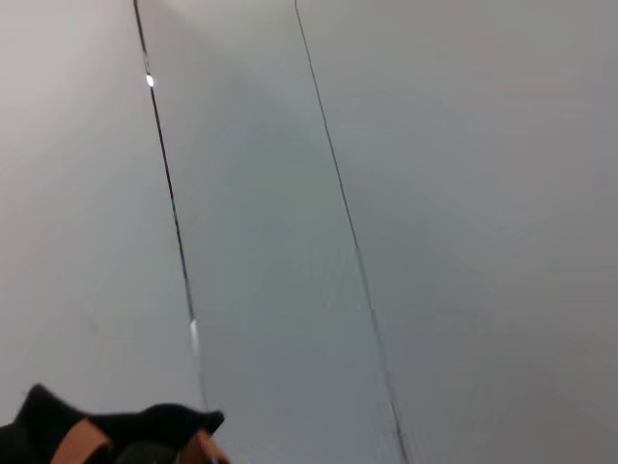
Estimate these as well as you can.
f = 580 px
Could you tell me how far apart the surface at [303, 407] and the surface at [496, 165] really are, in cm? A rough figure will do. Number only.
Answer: 37
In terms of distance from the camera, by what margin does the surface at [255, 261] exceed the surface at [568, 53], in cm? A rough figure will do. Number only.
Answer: 27
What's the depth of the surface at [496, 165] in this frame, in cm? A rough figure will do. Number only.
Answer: 57
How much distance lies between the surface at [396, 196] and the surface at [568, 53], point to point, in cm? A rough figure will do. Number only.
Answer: 22
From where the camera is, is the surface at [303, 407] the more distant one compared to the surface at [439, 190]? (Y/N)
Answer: Y
